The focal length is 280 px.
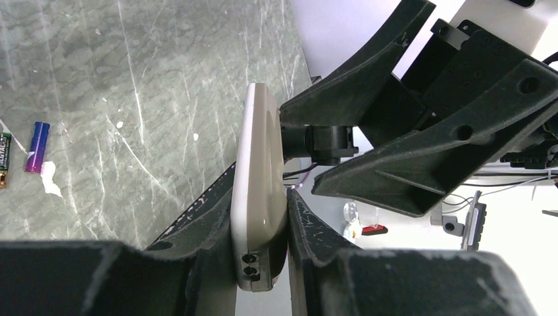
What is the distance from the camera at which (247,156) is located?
0.12 meters

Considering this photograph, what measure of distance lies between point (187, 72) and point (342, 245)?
367 millimetres

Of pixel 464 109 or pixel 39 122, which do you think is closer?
pixel 464 109

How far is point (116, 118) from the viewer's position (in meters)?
0.30

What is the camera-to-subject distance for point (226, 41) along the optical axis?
45.5 cm

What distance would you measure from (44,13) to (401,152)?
1.033 feet

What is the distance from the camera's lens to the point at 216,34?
43.6 centimetres

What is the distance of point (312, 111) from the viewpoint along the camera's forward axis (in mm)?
204

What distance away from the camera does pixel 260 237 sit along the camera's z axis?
9.7cm

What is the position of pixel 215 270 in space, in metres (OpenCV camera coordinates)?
(-0.017, 0.029, 0.075)

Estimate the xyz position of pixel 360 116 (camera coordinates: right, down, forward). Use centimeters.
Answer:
(6.6, -3.5, 22.5)

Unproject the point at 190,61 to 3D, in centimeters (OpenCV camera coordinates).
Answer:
(-12.1, -13.5, 38.9)

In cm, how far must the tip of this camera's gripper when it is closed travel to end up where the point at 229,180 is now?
30.6

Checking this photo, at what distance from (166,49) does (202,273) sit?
359 millimetres

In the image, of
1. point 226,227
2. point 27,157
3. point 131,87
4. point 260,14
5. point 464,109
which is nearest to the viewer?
point 226,227

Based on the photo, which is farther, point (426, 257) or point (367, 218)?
point (367, 218)

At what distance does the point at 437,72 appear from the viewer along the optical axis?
0.623ft

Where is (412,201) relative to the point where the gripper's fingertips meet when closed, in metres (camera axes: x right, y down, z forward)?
(0.092, 0.009, 0.031)

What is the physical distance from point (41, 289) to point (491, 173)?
851 millimetres

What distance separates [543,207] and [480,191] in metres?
0.33

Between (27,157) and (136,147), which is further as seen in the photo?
(136,147)

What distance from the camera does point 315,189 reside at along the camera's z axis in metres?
0.16

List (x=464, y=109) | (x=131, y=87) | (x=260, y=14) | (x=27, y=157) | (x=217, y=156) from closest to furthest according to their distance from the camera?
(x=464, y=109), (x=27, y=157), (x=131, y=87), (x=217, y=156), (x=260, y=14)

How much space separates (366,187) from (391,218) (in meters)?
0.95

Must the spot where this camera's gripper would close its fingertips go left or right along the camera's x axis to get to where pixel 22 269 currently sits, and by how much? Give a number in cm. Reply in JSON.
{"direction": "left", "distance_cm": 2.4}

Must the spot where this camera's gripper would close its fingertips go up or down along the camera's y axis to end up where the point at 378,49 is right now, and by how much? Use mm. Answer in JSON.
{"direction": "up", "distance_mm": 91}

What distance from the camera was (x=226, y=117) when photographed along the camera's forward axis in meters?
0.45
